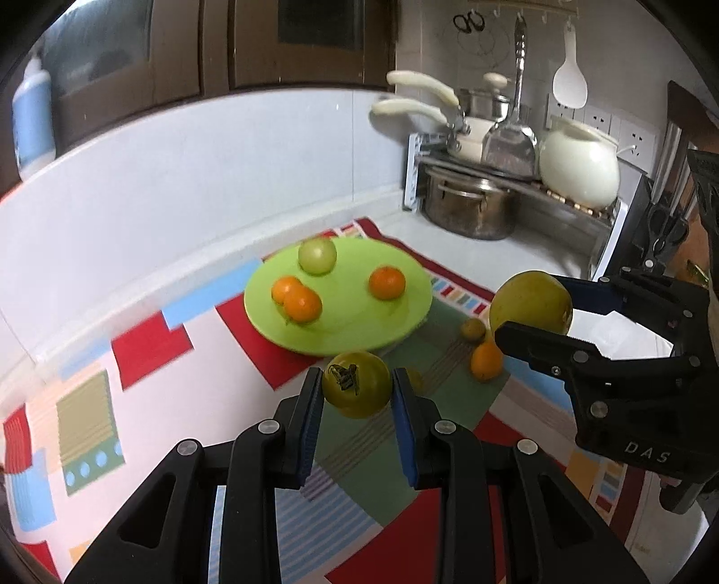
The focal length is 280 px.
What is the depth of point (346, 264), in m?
0.376
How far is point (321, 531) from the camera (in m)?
0.141
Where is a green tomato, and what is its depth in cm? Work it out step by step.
Position in the image: (318, 254)
Opposite edges: (298, 260), (336, 253)
Size in pixels = √((336 − 298)² + (260 − 253)²) = 39 px
True size ≈ 4.9 cm
Depth = focal length × true size / size in pixels = 280 × 4.9 / 39 = 35.2 cm
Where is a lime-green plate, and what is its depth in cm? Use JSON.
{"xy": [355, 321], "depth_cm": 29.4}
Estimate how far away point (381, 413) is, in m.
0.217
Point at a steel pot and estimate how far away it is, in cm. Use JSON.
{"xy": [470, 207], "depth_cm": 42.6}
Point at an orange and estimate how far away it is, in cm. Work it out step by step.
Position in the image: (385, 280)
Opposite edges: (368, 283), (405, 283)
Size in pixels = 405 − 368 = 37 px
True size ≈ 4.2 cm
Depth = focal length × true size / size in pixels = 280 × 4.2 / 37 = 31.8 cm
